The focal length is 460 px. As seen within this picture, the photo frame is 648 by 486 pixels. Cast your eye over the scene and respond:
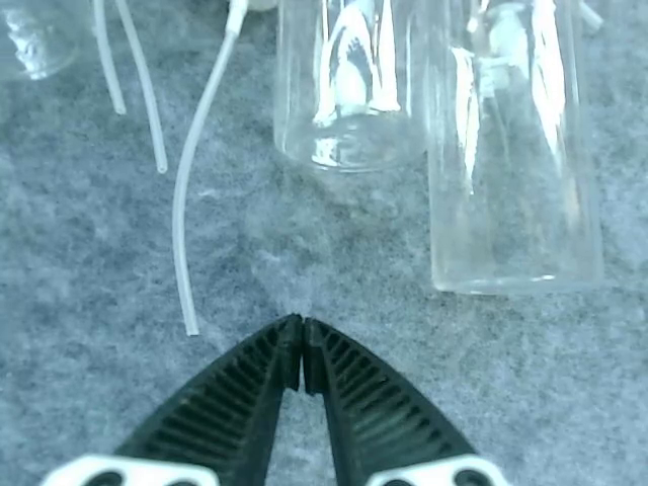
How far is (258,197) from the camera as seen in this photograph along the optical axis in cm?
14.2

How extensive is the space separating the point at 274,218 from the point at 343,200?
2.2 cm

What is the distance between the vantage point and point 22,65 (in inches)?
5.73

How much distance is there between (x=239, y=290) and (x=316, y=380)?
4.0cm

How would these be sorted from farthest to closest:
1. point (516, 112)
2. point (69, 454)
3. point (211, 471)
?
point (516, 112) → point (69, 454) → point (211, 471)

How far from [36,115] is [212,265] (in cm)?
7.3

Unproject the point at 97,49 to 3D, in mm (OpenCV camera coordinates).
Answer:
(-77, -63, 147)

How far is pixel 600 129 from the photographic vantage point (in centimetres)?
15.0

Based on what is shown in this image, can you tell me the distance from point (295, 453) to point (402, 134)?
10.1 cm

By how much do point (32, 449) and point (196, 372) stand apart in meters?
0.050

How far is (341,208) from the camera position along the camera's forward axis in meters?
0.143

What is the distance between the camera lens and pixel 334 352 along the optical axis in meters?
0.111

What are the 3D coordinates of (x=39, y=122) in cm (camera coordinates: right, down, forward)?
(-9.3, -3.8, 14.3)

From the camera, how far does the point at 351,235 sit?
142 mm

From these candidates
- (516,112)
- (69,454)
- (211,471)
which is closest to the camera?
(211,471)

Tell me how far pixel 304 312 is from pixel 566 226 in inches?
3.41

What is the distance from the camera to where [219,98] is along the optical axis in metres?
0.147

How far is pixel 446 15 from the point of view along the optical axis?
6.05 inches

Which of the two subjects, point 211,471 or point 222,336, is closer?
point 211,471

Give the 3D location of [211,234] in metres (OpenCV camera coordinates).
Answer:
(-0.038, -0.003, 0.140)

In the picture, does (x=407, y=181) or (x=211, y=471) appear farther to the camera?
(x=407, y=181)

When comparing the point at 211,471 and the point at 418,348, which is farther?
the point at 418,348

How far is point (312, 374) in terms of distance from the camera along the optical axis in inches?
4.44
